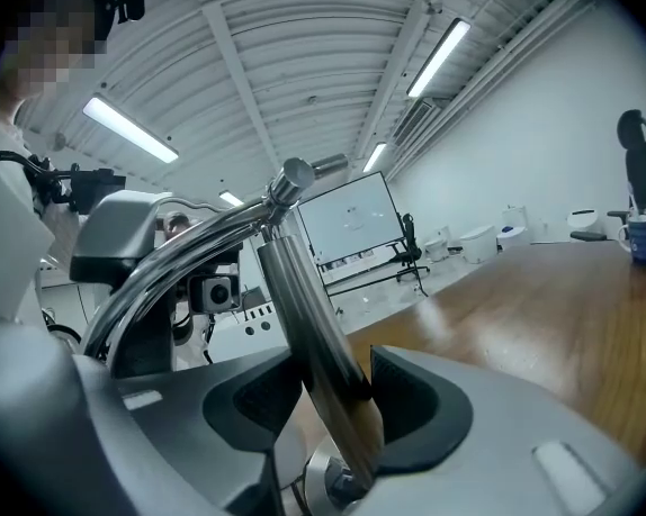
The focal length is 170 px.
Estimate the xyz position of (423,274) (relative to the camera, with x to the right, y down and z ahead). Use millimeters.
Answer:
(1798, 303, 2741)

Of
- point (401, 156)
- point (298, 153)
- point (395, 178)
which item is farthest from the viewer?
point (395, 178)

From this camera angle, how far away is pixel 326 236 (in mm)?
2112

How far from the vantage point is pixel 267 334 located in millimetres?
1571

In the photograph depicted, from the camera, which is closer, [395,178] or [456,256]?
[456,256]

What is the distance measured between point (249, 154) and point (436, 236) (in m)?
3.96

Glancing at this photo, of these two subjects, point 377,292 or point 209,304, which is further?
point 377,292

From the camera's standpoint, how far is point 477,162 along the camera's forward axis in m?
1.98

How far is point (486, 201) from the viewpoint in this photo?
2088mm

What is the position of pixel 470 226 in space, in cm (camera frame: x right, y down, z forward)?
(284.5, -62.2, 259.1)

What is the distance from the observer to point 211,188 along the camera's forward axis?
273.9cm

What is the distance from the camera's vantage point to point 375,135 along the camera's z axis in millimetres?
2719

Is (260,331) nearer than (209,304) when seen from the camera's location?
No

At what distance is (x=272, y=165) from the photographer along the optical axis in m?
2.88

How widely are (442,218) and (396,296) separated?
232.7 cm

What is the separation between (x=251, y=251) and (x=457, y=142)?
5.50m

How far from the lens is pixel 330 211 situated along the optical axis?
207.9 centimetres

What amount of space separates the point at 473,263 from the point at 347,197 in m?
2.35

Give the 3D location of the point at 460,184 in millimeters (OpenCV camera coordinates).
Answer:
(2583, -1404, 2499)

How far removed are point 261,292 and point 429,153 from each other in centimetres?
555.5

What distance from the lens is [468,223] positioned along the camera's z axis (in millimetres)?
2617

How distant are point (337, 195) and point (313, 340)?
83.93 inches

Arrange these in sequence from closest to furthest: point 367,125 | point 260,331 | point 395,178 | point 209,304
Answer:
point 209,304, point 260,331, point 367,125, point 395,178
